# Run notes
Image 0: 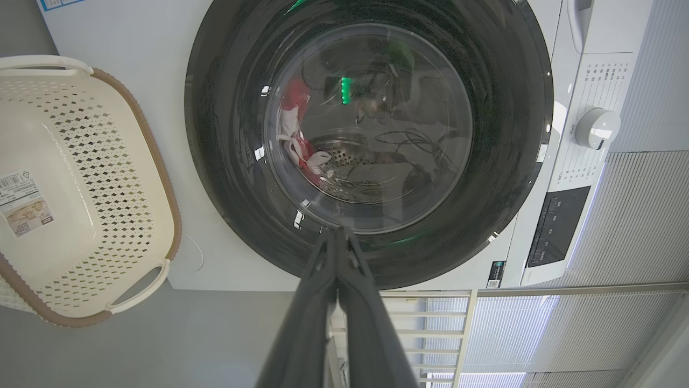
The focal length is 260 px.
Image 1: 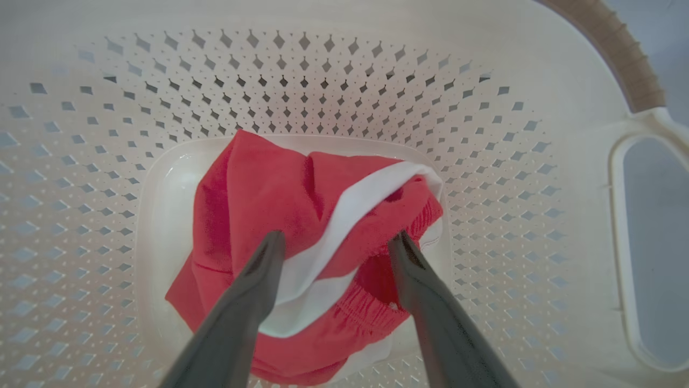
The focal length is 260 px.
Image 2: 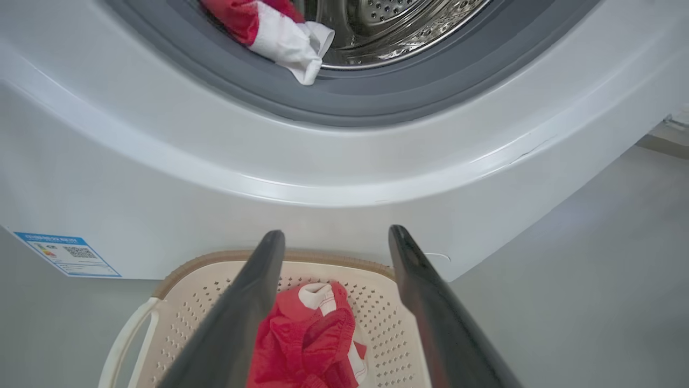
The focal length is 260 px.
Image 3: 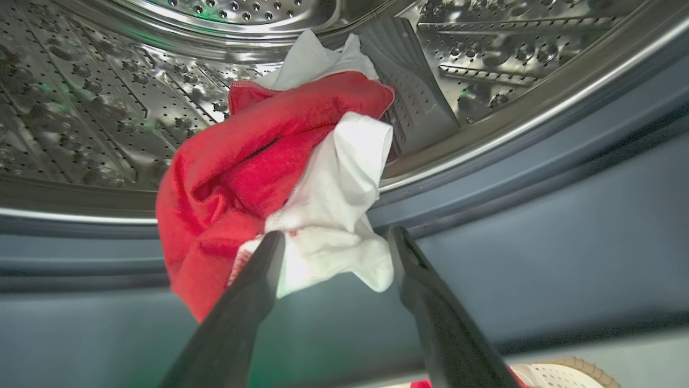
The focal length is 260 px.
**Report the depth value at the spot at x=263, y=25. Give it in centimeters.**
The spot at x=263, y=25 is at a depth of 29.3 centimetres.

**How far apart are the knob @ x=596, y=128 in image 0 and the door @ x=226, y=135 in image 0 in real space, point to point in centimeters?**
The real-world distance between the knob @ x=596, y=128 in image 0 and the door @ x=226, y=135 in image 0 is approximately 47.2 centimetres.

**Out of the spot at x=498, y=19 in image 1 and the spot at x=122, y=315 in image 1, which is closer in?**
Depth-wise, of the spot at x=498, y=19 in image 1 and the spot at x=122, y=315 in image 1, the nearer is the spot at x=498, y=19 in image 1.

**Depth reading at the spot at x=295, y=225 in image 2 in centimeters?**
Seen from the camera, the spot at x=295, y=225 in image 2 lies at a depth of 26.7 centimetres.

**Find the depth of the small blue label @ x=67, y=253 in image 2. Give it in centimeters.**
The depth of the small blue label @ x=67, y=253 in image 2 is 27.0 centimetres.

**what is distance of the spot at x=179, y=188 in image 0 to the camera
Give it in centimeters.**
From the lens, the spot at x=179, y=188 in image 0 is about 41.7 centimetres away.

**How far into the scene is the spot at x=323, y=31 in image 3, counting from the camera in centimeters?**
The scene depth at the spot at x=323, y=31 in image 3 is 29.5 centimetres.

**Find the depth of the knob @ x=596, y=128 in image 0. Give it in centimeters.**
The camera is separated from the knob @ x=596, y=128 in image 0 by 32.1 centimetres.

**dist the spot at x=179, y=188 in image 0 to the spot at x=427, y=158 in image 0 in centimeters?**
The distance from the spot at x=179, y=188 in image 0 to the spot at x=427, y=158 in image 0 is 38.6 centimetres.

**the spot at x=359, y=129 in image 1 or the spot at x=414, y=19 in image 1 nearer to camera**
Of the spot at x=359, y=129 in image 1 and the spot at x=414, y=19 in image 1, the shallower in depth is the spot at x=414, y=19 in image 1.

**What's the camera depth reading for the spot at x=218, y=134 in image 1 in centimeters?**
The distance between the lens and the spot at x=218, y=134 in image 1 is 16.8 centimetres.

